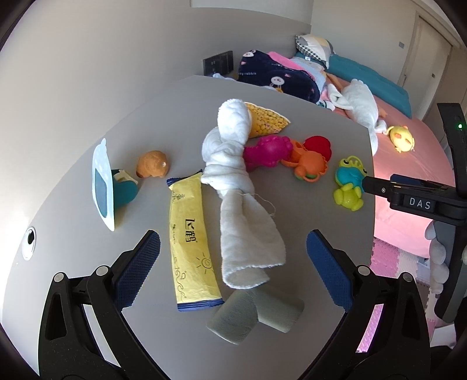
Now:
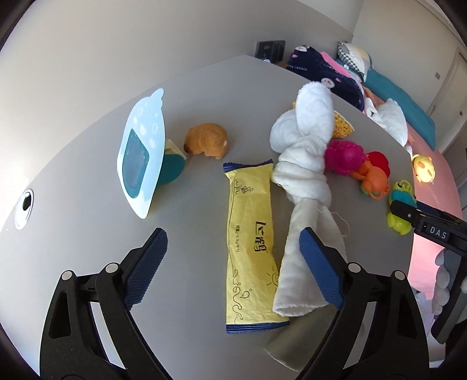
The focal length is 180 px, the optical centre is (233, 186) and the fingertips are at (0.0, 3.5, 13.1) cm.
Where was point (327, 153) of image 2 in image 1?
[246, 151]
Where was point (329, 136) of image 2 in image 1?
[245, 138]
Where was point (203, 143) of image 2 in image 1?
[147, 167]
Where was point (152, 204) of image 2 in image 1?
[116, 221]
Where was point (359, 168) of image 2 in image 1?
[290, 156]
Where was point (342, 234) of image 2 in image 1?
[270, 213]
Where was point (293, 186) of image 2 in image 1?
[216, 181]
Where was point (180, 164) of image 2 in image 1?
[134, 187]
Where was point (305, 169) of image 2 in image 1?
[225, 166]
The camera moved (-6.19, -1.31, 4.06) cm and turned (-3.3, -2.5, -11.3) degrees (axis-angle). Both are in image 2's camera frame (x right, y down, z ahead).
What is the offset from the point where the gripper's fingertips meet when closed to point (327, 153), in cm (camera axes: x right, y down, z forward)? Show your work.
Match in image 1: (246, 151)
Lens distortion: too large to triangulate
Depth ≈ 17.0 cm
Right of the camera ≈ 9.9 cm
Down from the camera ≈ -3.5 cm
Offset = (right, down, depth) - fingertips = (9.9, -3.5, 17.0) - (0.0, 3.5, 13.1) = (9.9, -7.0, 3.9) cm
Would the fingertips close on that exact spot? no
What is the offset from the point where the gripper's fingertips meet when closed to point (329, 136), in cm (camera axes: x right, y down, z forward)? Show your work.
Match in image 1: (245, 138)
Lens distortion: too large to triangulate
Depth ≈ 15.0 cm
Right of the camera ≈ 9.2 cm
Down from the camera ≈ -4.7 cm
Offset = (right, down, depth) - fingertips = (9.2, -4.7, 15.0) - (0.0, 3.5, 13.1) = (9.2, -8.2, 1.9) cm
Would the fingertips close on that exact spot? no
